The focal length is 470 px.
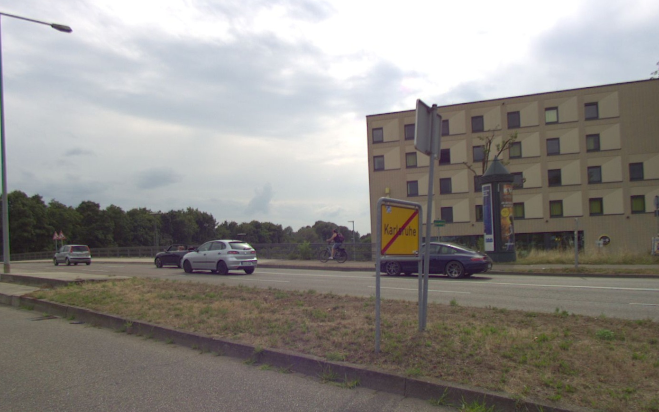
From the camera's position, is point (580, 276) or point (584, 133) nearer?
point (580, 276)

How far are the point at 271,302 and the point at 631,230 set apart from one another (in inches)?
1694

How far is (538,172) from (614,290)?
110 ft

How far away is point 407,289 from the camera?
536 inches

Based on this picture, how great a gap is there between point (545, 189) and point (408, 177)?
40.0 feet

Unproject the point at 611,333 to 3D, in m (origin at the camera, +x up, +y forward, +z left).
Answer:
(-1.48, 5.84, -3.34)

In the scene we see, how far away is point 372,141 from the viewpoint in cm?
4904

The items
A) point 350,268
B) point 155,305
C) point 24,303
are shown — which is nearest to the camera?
point 155,305

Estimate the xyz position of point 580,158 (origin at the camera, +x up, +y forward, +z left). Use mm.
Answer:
(4021, 44103, -22048)

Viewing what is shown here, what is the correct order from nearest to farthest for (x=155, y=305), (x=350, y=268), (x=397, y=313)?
1. (x=397, y=313)
2. (x=155, y=305)
3. (x=350, y=268)

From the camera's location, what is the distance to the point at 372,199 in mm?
48421

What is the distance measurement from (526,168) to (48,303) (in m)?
42.8

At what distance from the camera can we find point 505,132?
4576cm

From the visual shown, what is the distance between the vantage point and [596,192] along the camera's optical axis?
143 ft

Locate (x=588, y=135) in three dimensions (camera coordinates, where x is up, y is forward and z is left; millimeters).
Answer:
(5982, 44097, -22724)

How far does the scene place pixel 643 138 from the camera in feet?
141

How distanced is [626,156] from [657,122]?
3526 millimetres

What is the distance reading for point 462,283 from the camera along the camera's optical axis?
16266 millimetres

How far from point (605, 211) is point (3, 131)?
44800 mm

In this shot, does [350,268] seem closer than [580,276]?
No

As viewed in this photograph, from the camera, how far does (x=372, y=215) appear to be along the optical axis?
48.3m

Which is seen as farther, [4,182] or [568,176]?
[568,176]

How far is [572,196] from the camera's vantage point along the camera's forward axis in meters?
44.0
